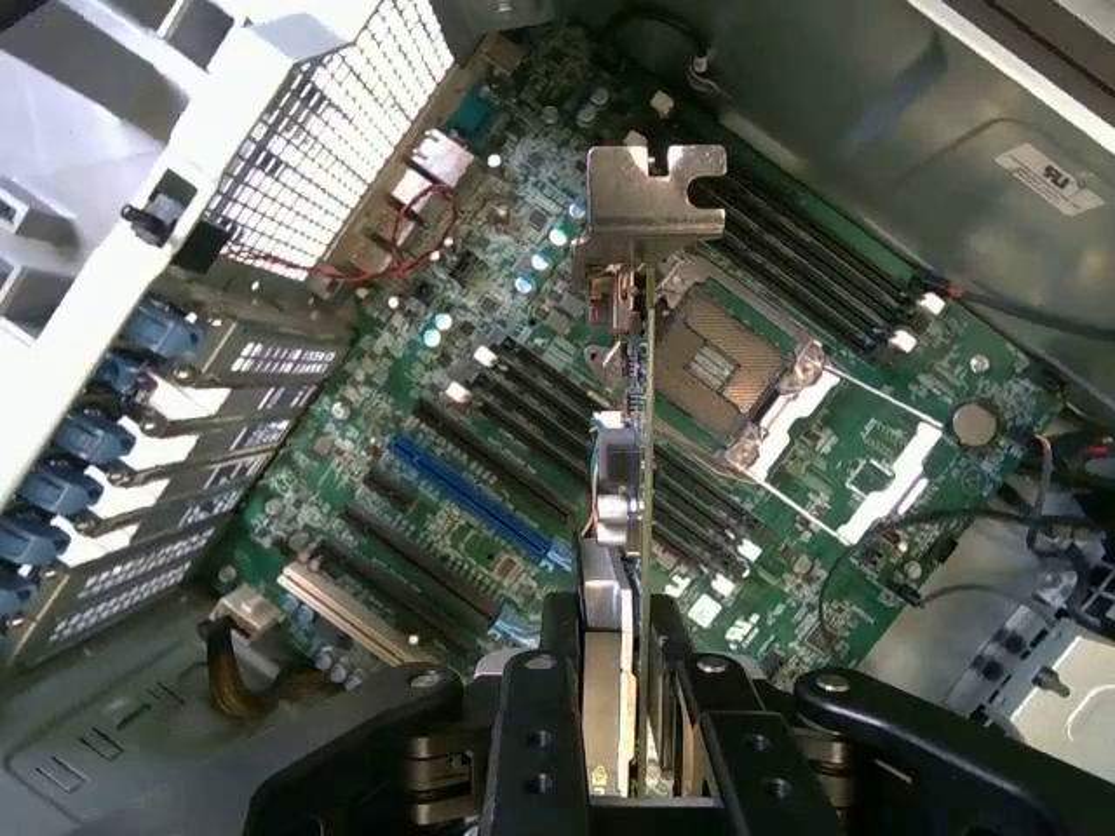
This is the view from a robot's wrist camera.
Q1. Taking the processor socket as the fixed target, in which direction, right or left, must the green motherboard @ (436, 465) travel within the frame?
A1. right

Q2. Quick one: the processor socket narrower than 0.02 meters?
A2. no

